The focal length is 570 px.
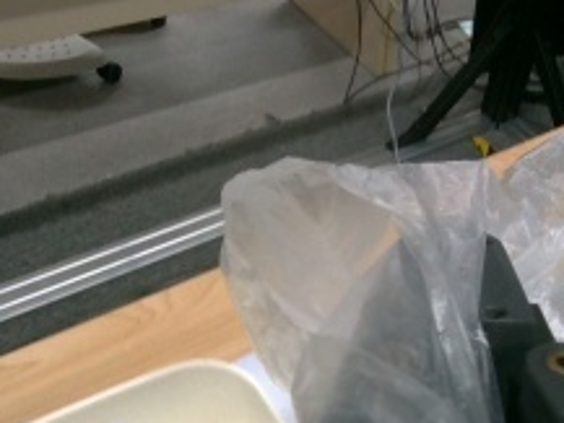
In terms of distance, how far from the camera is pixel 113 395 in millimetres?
278

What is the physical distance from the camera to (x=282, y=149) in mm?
1498

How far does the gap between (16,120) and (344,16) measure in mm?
947

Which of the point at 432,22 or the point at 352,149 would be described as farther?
the point at 432,22

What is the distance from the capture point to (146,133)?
1.558 m

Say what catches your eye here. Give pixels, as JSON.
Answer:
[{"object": "plastic bag", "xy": [383, 320]}]

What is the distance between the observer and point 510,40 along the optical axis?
4.467 feet

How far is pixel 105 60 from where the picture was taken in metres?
1.695

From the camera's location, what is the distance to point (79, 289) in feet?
4.019

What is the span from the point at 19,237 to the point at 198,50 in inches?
32.09

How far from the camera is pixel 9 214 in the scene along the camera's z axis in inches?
54.33

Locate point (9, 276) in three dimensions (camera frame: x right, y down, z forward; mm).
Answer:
(-543, 135, 1260)

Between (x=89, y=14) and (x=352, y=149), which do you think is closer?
(x=89, y=14)

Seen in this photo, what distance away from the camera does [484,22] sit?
54.28 inches

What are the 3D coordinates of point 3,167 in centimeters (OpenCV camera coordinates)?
(-64.6, -10.2, 149.0)

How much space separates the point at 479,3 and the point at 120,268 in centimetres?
104.5

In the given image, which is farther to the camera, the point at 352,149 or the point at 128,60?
the point at 128,60

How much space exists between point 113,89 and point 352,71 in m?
0.685
